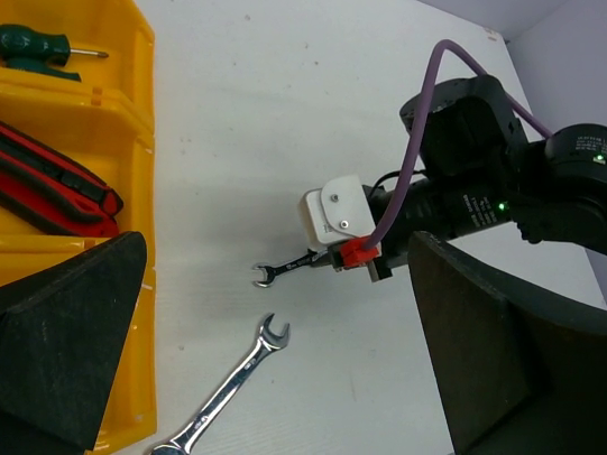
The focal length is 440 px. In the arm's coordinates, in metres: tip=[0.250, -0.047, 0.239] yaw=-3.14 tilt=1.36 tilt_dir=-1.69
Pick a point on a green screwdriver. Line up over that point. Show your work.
Green screwdriver: at (37, 45)
Spot straight below the gripper: (121, 329)
Error right in the picture ≈ -0.112 m
Error up in the picture ≈ 0.220 m
Picture right, in the arm's axes = (cos(yaw), sin(yaw)) = (cos(-3.14), sin(-3.14)) = (-1.000, -0.002)
Picture up, in the arm's axes = (-sin(yaw), cos(yaw)) = (0.002, -1.000)
Move = error right × picture right + error up × picture up = -0.112 × (-1.000, -0.002) + 0.220 × (0.002, -1.000) = (0.112, -0.220) m
New position = tip + move = (0.250, -0.047) + (0.112, -0.220) = (0.362, -0.267) m
Length of the move = √(0.112² + (-0.220)²) = 0.247 m
Lined up before the move (within 0.02 m)? 0.247 ≥ 0.02, so no
